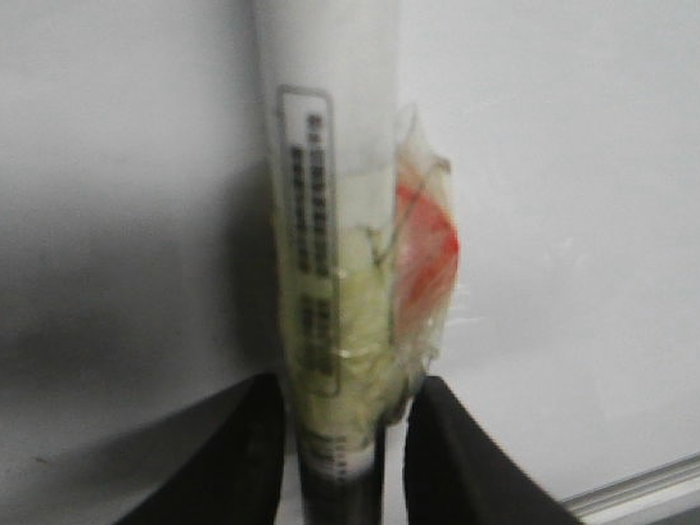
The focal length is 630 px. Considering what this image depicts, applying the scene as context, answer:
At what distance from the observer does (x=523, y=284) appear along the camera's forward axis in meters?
0.118

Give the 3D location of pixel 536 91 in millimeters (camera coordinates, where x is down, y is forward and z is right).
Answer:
(-25, 94, 28)

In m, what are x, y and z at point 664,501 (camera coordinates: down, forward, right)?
(0.067, 0.181, 0.088)

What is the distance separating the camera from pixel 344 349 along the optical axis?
3.18 inches

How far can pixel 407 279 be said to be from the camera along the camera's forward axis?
0.286ft

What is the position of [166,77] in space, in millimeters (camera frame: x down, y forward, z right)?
(-23, 79, -23)

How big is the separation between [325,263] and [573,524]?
4.1cm

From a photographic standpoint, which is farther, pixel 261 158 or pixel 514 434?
pixel 514 434

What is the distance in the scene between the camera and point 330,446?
0.302 feet

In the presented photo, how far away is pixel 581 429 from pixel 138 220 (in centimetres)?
11.6

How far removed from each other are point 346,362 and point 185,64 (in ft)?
0.140

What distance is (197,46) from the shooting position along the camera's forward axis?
0.078m

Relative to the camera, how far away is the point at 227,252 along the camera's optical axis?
97 mm

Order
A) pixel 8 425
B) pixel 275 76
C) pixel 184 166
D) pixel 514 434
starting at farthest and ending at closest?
1. pixel 514 434
2. pixel 8 425
3. pixel 184 166
4. pixel 275 76

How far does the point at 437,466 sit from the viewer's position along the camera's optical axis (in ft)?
0.296

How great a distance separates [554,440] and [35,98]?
13.3 centimetres

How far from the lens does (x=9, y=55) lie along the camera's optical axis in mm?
73

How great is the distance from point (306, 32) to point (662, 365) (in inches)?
4.83

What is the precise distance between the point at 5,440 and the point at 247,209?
60 mm

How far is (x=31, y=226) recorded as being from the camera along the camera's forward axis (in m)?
0.087

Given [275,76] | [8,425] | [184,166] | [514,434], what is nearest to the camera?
[275,76]

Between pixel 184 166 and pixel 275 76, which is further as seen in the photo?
pixel 184 166
